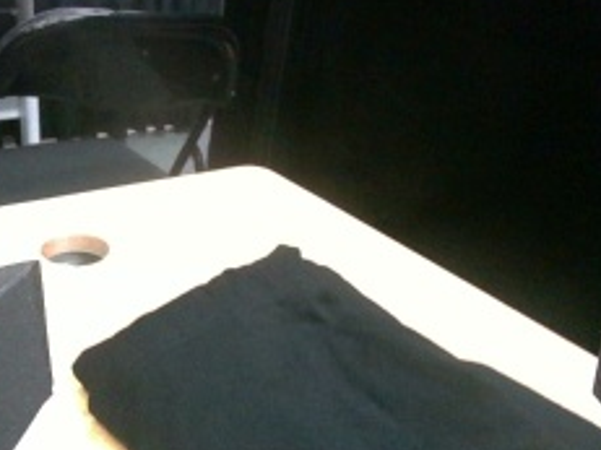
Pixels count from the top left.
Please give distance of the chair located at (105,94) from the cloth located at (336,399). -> 690 mm
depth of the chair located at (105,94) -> 823 mm
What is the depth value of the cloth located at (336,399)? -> 273 mm
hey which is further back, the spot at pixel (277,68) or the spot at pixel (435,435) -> the spot at pixel (277,68)
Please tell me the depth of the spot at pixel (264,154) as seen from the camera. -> 1508 mm
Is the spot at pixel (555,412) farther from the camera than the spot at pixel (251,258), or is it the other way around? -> the spot at pixel (251,258)
